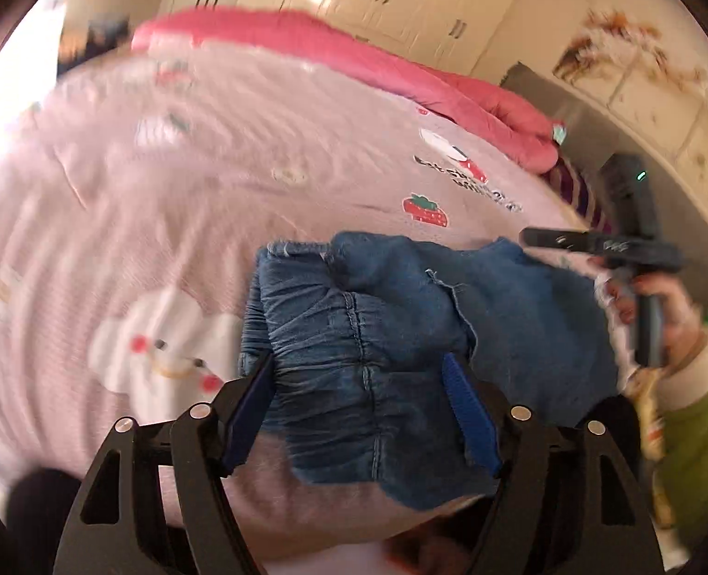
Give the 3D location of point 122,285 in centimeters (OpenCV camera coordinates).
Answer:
(-13.2, -0.1, 12.3)

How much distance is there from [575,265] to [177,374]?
0.601 m

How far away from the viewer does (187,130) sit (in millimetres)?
227

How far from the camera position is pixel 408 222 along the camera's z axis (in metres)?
0.267

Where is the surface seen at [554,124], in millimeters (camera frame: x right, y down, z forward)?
(1246, -1019, 1227)

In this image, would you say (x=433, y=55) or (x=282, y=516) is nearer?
(x=282, y=516)

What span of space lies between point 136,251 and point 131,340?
5.8 centimetres

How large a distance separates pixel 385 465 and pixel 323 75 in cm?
68.8

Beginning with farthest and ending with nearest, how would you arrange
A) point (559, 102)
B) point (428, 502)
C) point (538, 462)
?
point (559, 102)
point (428, 502)
point (538, 462)

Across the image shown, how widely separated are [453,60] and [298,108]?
2871mm

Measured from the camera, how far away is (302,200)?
23.0cm

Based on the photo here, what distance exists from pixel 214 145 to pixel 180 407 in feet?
0.779

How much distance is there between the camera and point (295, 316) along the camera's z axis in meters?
0.120

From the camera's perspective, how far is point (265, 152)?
258 millimetres

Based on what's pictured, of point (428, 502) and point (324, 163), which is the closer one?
point (428, 502)

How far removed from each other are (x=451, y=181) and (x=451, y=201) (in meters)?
0.068

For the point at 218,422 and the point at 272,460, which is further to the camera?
the point at 272,460

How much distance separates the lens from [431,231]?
0.277m

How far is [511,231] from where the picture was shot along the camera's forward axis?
0.379 metres

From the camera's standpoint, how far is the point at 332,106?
405 millimetres

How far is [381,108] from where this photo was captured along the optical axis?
0.489 m

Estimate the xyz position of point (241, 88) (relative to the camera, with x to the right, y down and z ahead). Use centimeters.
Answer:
(-17.6, -30.8, 33.7)

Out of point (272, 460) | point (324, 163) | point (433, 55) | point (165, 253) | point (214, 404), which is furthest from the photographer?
point (433, 55)
